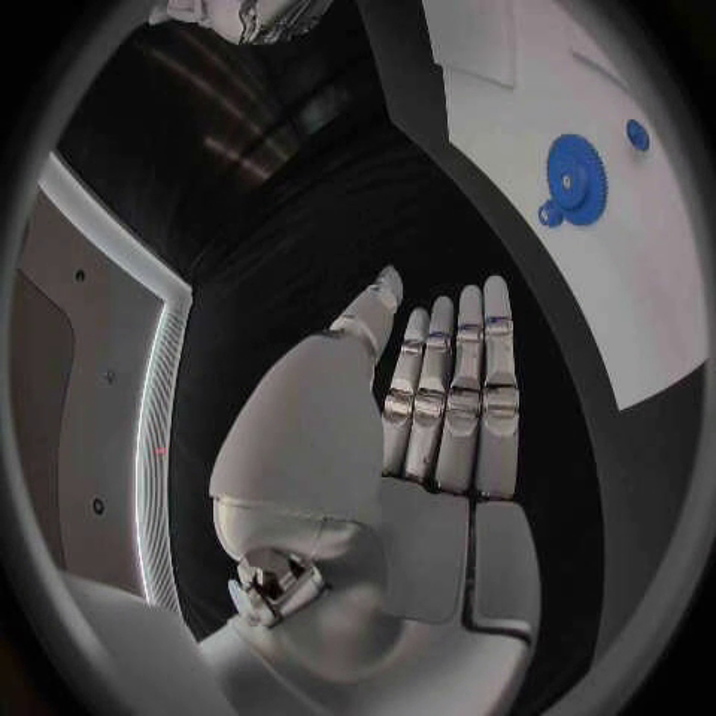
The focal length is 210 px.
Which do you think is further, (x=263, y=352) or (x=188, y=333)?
(x=188, y=333)

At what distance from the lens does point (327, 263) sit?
31.78 inches

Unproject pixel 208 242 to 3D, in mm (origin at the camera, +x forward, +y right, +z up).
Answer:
(1129, -1113, 674)

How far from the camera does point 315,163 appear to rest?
101.1cm

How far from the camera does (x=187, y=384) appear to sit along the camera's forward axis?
984 millimetres

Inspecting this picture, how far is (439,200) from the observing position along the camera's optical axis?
27.89 inches

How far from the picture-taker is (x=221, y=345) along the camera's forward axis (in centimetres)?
92.7

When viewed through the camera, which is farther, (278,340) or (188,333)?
(188,333)

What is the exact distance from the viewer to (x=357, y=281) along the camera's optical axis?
2.384 ft

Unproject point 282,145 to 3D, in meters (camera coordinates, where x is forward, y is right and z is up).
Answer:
(0.868, -0.453, 0.982)

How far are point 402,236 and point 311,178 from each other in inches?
30.56

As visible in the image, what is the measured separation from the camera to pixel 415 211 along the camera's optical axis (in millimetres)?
732

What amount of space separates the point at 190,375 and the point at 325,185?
1228 millimetres

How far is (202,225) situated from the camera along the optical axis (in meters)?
1.026

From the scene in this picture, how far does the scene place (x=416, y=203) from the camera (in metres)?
0.740

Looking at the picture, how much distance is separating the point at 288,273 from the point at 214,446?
74.5cm

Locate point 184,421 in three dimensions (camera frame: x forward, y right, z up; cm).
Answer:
(90.5, -105.0, -30.0)

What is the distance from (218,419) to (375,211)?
1.050 meters

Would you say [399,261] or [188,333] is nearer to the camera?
[399,261]

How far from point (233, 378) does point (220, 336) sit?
28.3 centimetres

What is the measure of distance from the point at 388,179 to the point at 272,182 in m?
0.738
